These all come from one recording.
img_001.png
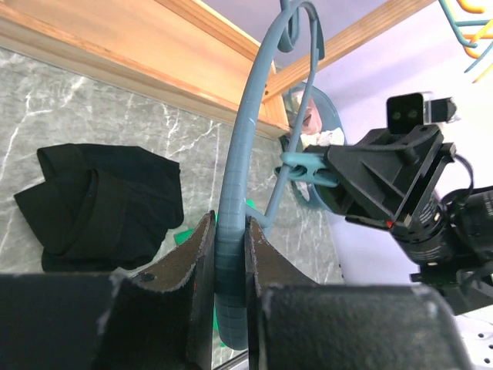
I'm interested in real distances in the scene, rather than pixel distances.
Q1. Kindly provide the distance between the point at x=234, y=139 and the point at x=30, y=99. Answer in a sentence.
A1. The distance of the point at x=234, y=139 from the point at x=30, y=99 is about 34.7 centimeters.

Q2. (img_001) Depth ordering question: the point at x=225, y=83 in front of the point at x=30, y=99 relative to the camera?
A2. No.

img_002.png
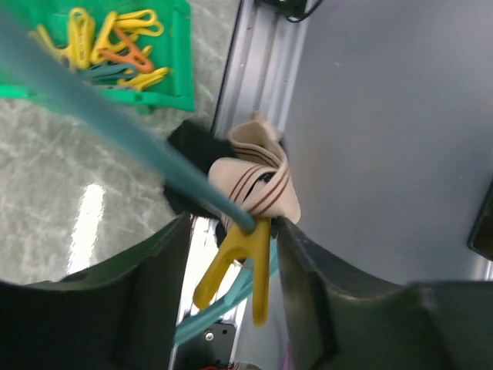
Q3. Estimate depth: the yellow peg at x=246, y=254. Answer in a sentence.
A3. In this image, the depth of the yellow peg at x=246, y=254 is roughly 15.2 centimeters.

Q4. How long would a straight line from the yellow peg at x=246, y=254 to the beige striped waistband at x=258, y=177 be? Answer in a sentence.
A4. A string stretched from the yellow peg at x=246, y=254 to the beige striped waistband at x=258, y=177 would measure 4.2 centimeters.

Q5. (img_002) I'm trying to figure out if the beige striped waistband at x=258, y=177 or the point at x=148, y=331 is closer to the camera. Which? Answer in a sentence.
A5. Checking the beige striped waistband at x=258, y=177 against the point at x=148, y=331, the one with less depth is the point at x=148, y=331.

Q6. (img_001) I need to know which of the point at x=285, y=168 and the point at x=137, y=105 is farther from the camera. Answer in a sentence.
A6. Between the point at x=285, y=168 and the point at x=137, y=105, the one lying at greater depth is the point at x=137, y=105.

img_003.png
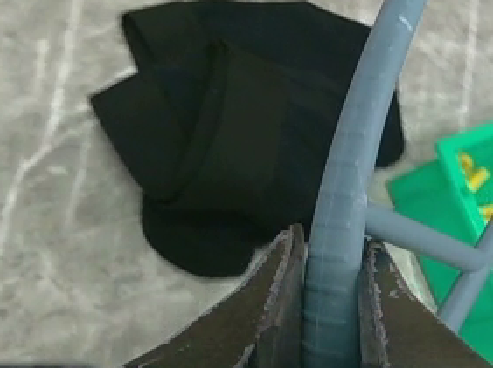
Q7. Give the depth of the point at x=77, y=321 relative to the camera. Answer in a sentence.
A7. The point at x=77, y=321 has a depth from the camera of 37.9 centimeters.

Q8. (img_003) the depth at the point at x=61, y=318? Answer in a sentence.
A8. Looking through the camera, the point at x=61, y=318 is about 37.7 centimeters away.

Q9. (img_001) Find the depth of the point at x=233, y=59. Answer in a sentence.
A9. The distance from the camera to the point at x=233, y=59 is 72.2 centimeters.

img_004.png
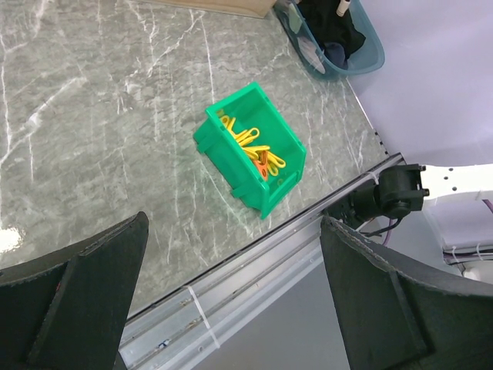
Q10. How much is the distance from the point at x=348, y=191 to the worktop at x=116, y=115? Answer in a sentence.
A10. Between the point at x=348, y=191 and the worktop at x=116, y=115, the distance is 47.4 centimeters.

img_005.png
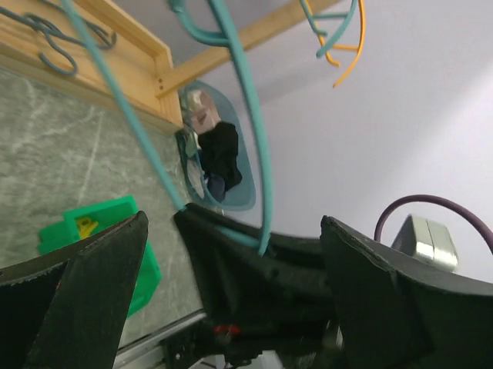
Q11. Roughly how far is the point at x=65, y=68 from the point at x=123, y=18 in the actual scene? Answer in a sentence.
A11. The Euclidean distance from the point at x=65, y=68 to the point at x=123, y=18 measures 26.2 centimeters.

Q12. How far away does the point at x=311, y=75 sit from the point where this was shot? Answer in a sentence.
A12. From the viewpoint of this photo, the point at x=311, y=75 is 86.4 centimeters away.

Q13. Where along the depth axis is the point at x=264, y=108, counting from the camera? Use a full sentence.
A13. The camera's distance to the point at x=264, y=108 comes out to 92.4 centimeters.

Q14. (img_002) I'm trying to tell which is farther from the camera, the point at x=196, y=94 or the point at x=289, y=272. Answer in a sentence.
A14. Of the pair the point at x=196, y=94 and the point at x=289, y=272, the one farther out is the point at x=196, y=94.

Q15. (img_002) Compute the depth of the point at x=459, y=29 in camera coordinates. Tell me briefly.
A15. The depth of the point at x=459, y=29 is 46.6 centimeters.

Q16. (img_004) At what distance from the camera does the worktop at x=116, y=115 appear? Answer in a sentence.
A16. The range from the camera to the worktop at x=116, y=115 is 42.3 centimeters.

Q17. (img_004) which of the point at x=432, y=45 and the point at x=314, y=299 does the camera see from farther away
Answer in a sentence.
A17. Of the point at x=432, y=45 and the point at x=314, y=299, the camera is farther from the point at x=432, y=45.

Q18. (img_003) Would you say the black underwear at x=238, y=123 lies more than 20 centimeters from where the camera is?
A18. Yes.

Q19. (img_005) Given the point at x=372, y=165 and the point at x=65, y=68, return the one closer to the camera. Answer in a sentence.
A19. Out of the point at x=372, y=165 and the point at x=65, y=68, closest to the camera is the point at x=65, y=68.

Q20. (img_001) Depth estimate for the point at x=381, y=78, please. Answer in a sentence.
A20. By my estimate, the point at x=381, y=78 is 84.1 centimeters from the camera.

